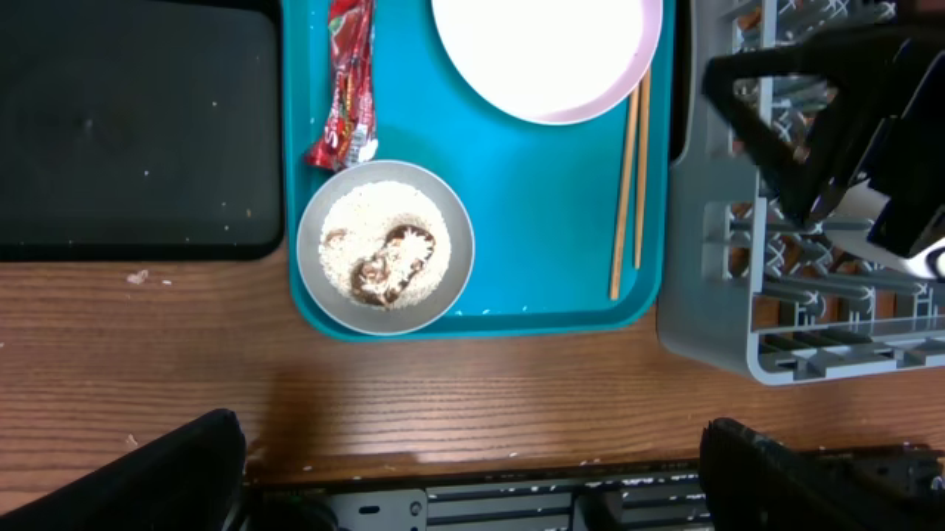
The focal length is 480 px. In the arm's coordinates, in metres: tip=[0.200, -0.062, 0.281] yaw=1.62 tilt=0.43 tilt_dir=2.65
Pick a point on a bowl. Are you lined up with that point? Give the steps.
Bowl: pixel (386, 247)
Spot straight below the gripper: (389, 281)
Error right in the picture: about -0.002 m
Error up in the picture: about 0.025 m
Picture right, in the arm's axes = (cos(yaw), sin(yaw)) = (cos(1.62), sin(1.62)) = (-0.049, 0.999)
Picture up, in the arm's axes = (-sin(yaw), cos(yaw)) = (-0.999, -0.049)
Move = error right * picture right + error up * picture up = -0.002 * (-0.049, 0.999) + 0.025 * (-0.999, -0.049) = (-0.025, -0.003) m
Target = tip + move = (0.200, -0.062) + (-0.025, -0.003) = (0.175, -0.065) m
Length of the move = sqrt((-0.025)^2 + (-0.003)^2) = 0.025 m
Lined up (within 0.02 m)? 0.025 >= 0.02, so no
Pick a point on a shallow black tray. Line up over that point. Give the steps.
Shallow black tray: pixel (141, 126)
Spot straight below the gripper: (389, 281)
Error right in the picture: about -0.167 m
Error up in the picture: about 0.107 m
Picture right, in the arm's axes = (cos(yaw), sin(yaw)) = (cos(1.62), sin(1.62)) = (-0.049, 0.999)
Picture up, in the arm's axes = (-sin(yaw), cos(yaw)) = (-0.999, -0.049)
Move = error right * picture right + error up * picture up = -0.167 * (-0.049, 0.999) + 0.107 * (-0.999, -0.049) = (-0.099, -0.172) m
Target = tip + move = (0.200, -0.062) + (-0.099, -0.172) = (0.101, -0.234) m
Length of the move = sqrt((-0.099)^2 + (-0.172)^2) = 0.198 m
Lined up already (within 0.02 m)? 0.198 >= 0.02, so no
